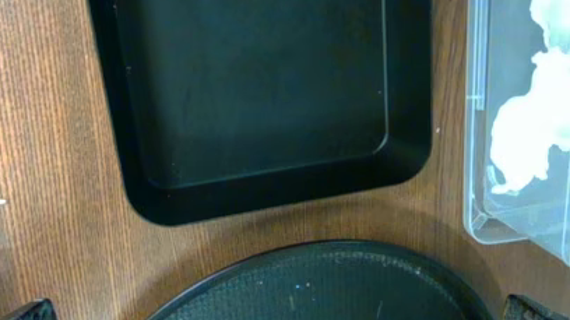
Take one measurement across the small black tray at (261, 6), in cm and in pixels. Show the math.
Real size ≈ 20.0 cm
Edges: (102, 67), (429, 64)
Size in the image = sqrt((429 - 102)^2 + (67 - 64)^2) = 327 px
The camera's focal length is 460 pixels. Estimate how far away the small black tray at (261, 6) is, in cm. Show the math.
Distance from the camera = focal length * real size / size in the image = 460 * 20.0 / 327 = 28.1 cm
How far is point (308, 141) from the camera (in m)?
0.31
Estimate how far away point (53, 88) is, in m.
0.26
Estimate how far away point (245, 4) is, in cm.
27.7
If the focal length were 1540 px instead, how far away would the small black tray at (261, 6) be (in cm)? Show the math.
Distance from the camera = focal length * real size / size in the image = 1540 * 20.0 / 327 = 94.2 cm
